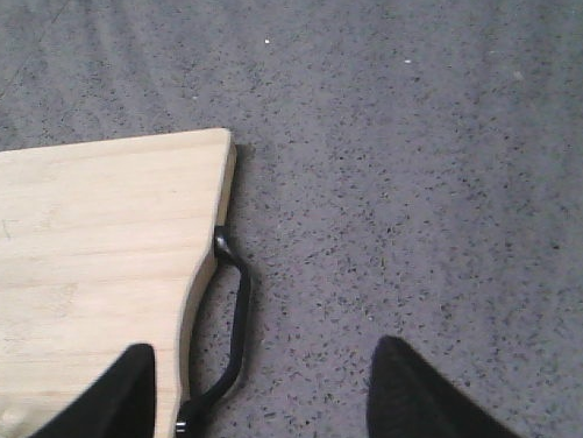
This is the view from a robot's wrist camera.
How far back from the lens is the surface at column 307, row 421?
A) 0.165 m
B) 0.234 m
B) 0.234 m
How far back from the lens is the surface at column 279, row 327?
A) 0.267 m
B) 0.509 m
A) 0.267 m
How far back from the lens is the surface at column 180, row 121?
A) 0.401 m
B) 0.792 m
A) 0.401 m
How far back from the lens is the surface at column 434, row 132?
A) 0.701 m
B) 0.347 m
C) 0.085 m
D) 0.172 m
B) 0.347 m
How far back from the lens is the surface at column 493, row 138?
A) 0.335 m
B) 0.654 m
A) 0.335 m
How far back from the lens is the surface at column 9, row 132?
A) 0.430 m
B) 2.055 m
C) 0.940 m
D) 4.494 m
A) 0.430 m
